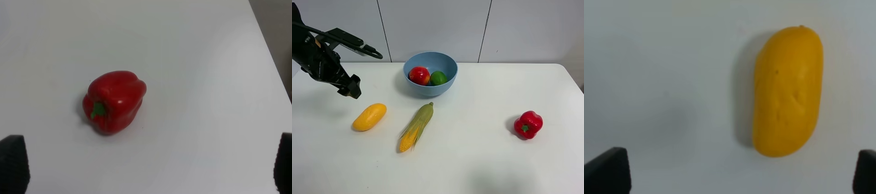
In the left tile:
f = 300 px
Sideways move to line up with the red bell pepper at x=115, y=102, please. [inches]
Probably 1.6 inches left.
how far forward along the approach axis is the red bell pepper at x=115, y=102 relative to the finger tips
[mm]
Approx. 231 millimetres.
